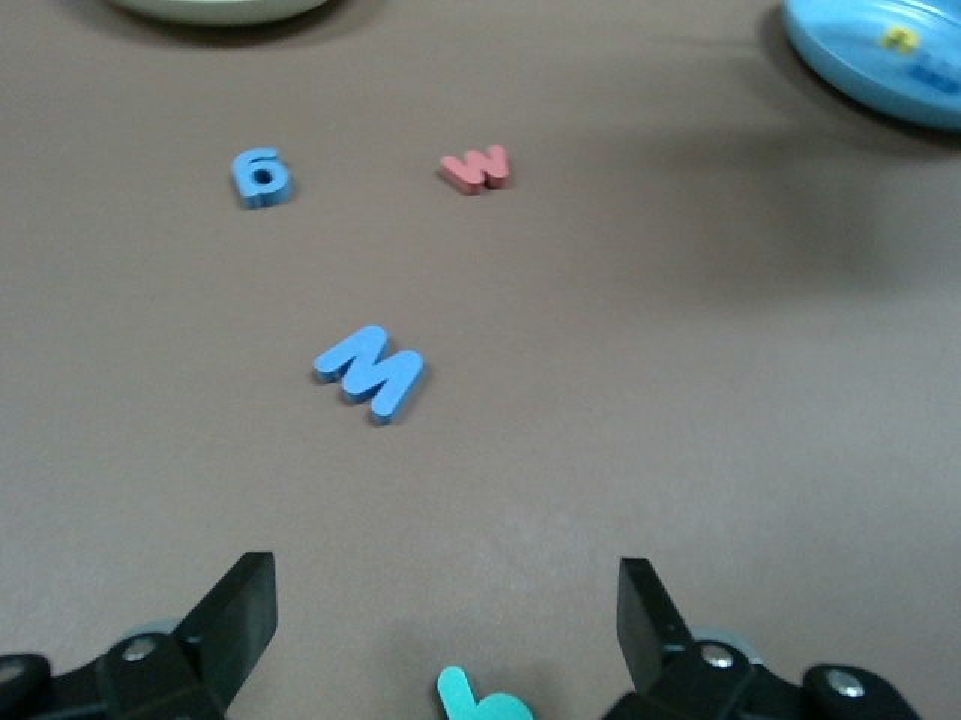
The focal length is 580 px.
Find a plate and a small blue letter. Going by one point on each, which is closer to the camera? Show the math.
Plate: at (889, 53), depth ~ 42.6 cm
Small blue letter: at (388, 381), depth ~ 22.9 cm
Depths: 22.9 < 42.6
Closer to the camera: small blue letter
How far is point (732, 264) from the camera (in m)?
0.296
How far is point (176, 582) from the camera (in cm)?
18.8
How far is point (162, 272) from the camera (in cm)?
25.3
